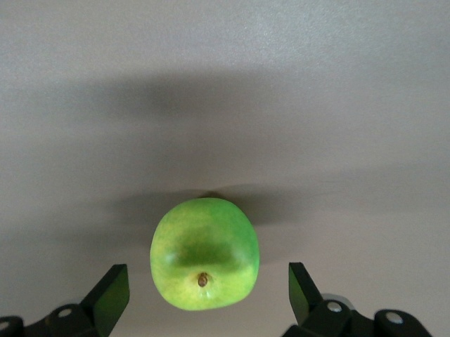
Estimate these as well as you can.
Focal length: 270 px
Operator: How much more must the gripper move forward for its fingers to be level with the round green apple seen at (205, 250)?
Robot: 0.01 m
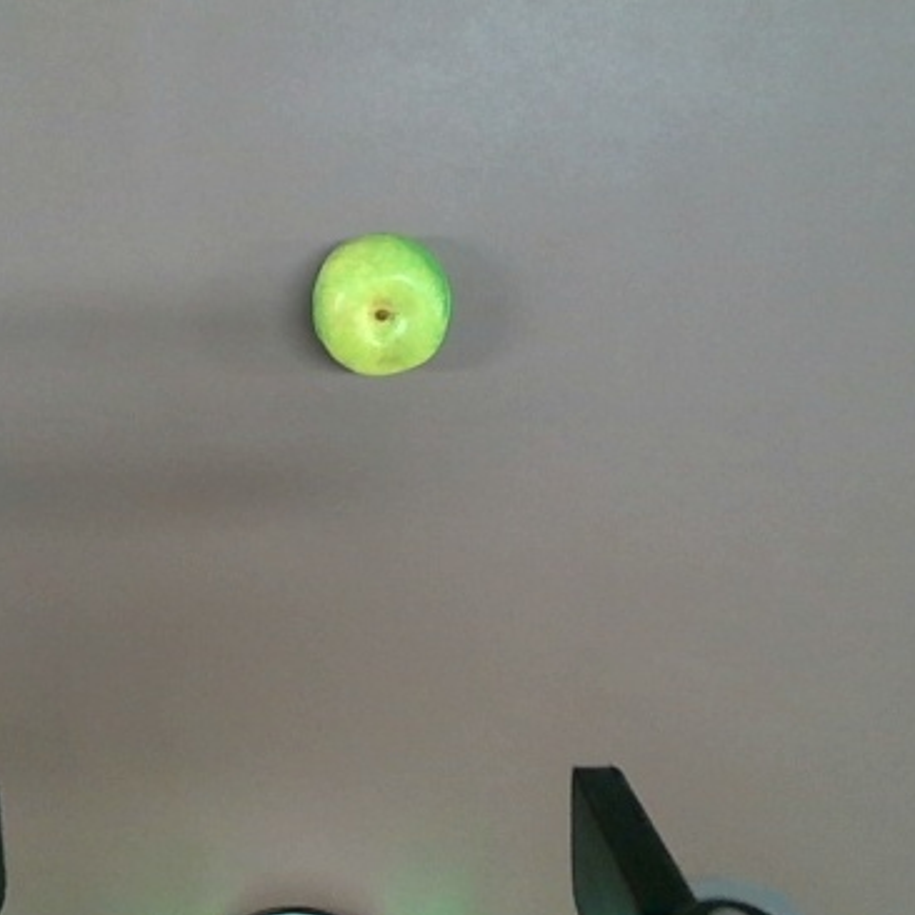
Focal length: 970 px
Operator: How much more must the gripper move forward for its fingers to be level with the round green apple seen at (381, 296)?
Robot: 0.39 m
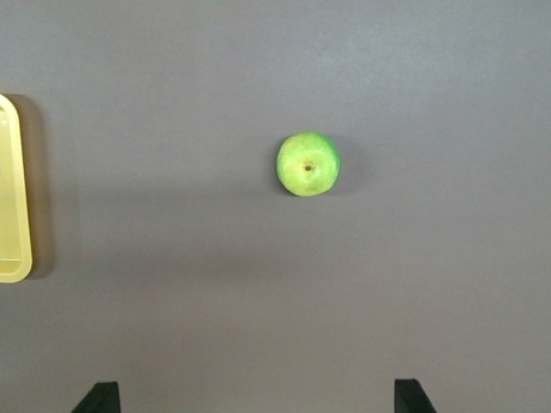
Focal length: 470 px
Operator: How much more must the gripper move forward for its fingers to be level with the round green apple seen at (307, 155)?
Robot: 0.42 m
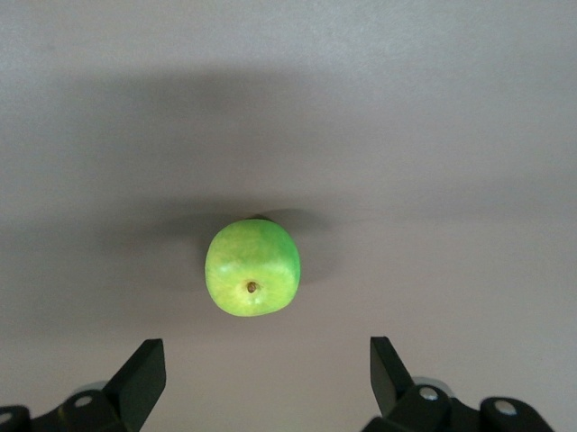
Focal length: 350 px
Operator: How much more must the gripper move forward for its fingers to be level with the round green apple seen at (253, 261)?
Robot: 0.10 m
